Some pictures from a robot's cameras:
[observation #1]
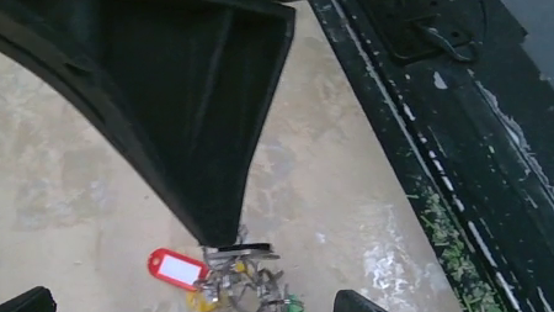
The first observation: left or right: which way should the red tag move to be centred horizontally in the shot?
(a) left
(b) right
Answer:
b
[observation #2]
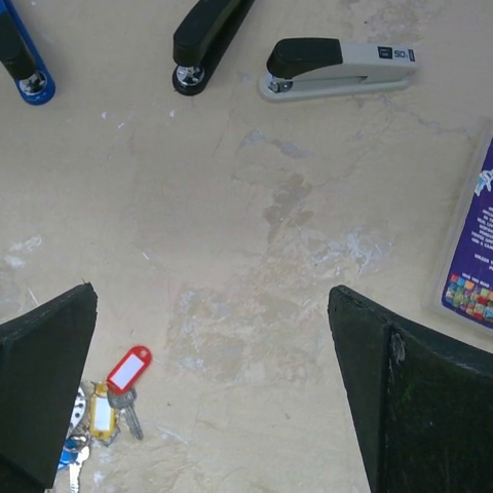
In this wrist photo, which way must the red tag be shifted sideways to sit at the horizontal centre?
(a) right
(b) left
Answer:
a
